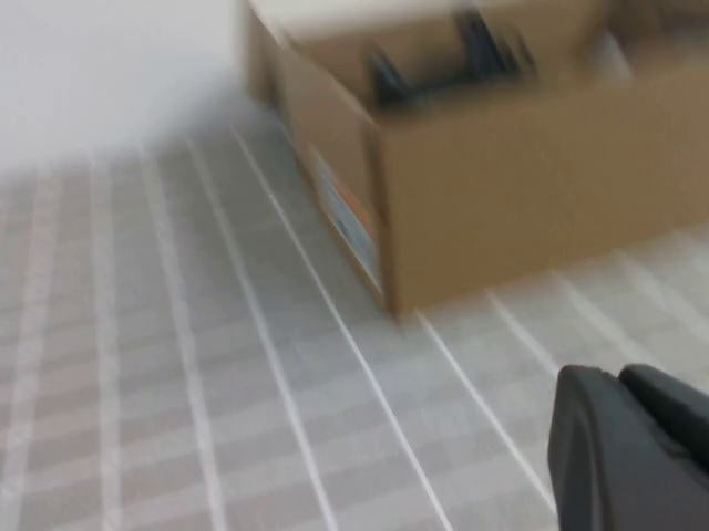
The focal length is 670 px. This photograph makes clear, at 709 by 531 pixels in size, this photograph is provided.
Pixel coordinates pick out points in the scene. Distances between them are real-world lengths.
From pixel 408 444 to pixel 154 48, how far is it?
1.621 feet

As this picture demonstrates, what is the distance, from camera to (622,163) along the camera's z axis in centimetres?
39.3

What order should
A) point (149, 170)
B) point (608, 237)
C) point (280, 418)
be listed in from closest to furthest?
1. point (280, 418)
2. point (608, 237)
3. point (149, 170)

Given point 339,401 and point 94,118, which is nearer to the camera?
point 339,401

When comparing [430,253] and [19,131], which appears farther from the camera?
[19,131]

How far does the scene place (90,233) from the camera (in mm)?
535

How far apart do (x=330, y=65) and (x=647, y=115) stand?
0.826 ft

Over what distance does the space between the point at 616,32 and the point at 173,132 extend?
43.0cm

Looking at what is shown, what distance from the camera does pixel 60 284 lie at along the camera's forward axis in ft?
1.55

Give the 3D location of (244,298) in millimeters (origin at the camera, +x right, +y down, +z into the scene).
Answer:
(-69, 12, 439)

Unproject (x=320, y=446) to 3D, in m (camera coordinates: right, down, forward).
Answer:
(-0.015, 0.082, 0.332)

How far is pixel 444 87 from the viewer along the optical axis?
1.700 ft

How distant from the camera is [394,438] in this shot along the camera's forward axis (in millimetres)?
332

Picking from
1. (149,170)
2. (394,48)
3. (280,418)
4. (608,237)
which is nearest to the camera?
(280,418)

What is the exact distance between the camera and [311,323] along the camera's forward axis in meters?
0.41

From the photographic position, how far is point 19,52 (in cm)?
62.2

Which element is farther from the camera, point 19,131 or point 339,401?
point 19,131

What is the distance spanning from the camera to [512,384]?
36.0 centimetres

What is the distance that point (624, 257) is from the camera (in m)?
0.43

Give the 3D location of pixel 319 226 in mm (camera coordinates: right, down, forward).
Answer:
(-23, -41, 509)

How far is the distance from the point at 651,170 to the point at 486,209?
4.16 inches

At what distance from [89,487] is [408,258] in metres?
0.20

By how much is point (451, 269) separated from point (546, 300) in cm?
6.7
